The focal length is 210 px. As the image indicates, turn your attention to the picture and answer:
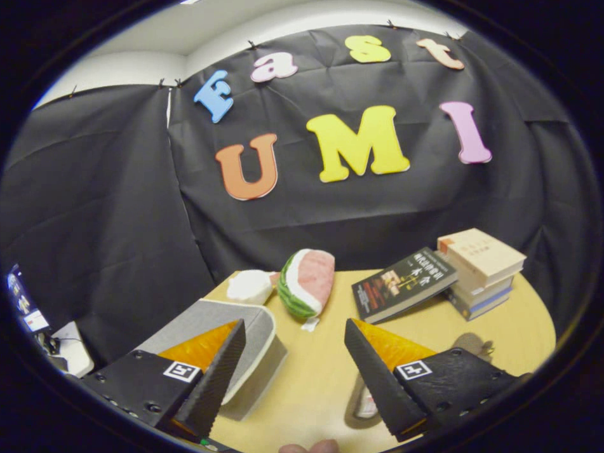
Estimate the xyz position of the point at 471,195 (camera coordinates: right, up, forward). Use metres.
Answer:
(0.678, 0.147, 0.595)

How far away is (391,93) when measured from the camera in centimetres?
58.6

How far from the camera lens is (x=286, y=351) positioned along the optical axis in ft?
1.294

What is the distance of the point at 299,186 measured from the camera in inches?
32.62

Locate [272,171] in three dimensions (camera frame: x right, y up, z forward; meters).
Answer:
(-0.125, 0.273, 0.848)

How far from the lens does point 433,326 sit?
1.185 ft

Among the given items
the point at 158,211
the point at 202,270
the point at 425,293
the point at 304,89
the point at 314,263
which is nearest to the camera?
the point at 425,293

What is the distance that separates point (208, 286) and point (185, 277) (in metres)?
0.164

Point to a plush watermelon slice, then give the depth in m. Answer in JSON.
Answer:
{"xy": [305, 284], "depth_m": 0.526}

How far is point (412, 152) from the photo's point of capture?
64.5 cm

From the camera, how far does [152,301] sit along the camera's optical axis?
0.796m

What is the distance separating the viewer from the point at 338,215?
80.4 cm

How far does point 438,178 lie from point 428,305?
1.732ft

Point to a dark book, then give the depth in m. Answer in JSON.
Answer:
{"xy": [403, 284], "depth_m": 0.465}

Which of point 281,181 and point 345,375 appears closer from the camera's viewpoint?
point 345,375

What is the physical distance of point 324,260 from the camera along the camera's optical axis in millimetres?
636

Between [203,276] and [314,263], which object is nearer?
[314,263]

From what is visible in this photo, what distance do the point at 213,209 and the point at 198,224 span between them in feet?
0.548

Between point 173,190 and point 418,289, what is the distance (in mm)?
1224
